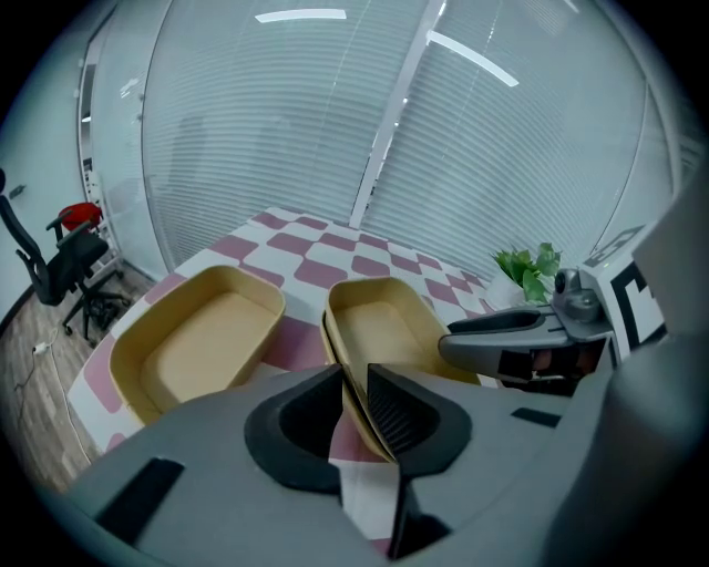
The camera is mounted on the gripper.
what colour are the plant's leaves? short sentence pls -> The leaves are green.
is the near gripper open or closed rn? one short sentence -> It's nearly closed, with only a narrow gap between the fingertips.
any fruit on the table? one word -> No
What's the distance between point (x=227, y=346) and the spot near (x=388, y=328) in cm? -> ~17.0 cm
